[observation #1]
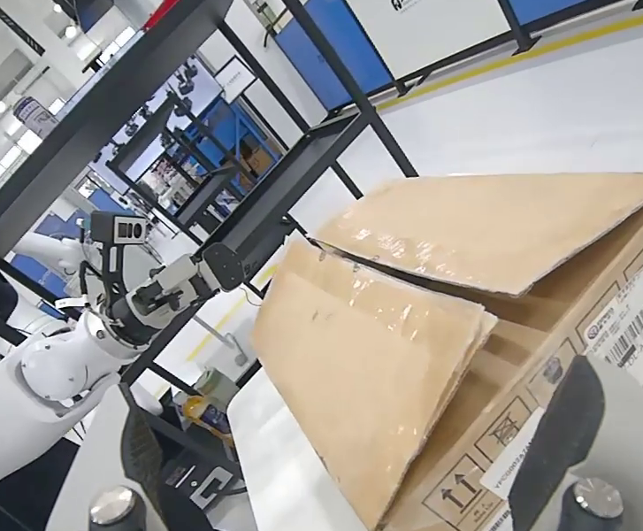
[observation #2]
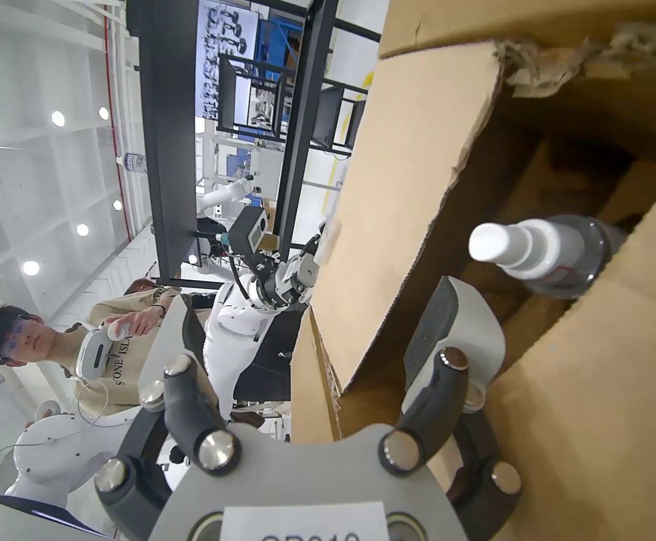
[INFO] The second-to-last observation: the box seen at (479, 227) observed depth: 282 mm
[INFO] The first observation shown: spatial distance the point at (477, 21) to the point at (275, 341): 2929 mm
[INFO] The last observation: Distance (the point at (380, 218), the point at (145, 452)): 150 mm
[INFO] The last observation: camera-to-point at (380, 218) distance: 157 mm
